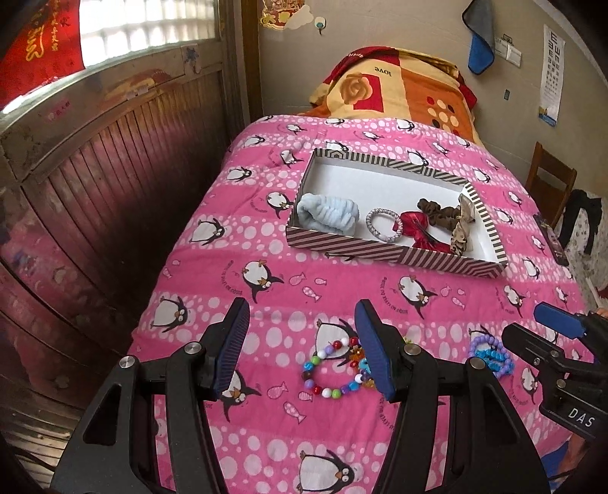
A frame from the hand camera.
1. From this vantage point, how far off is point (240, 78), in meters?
0.627 meters
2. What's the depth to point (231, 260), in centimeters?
29.2 centimeters
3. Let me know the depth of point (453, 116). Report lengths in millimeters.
539 millimeters
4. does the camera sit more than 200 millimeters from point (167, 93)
yes
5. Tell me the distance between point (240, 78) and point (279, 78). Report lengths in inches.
6.5 inches
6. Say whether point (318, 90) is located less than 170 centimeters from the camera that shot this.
yes
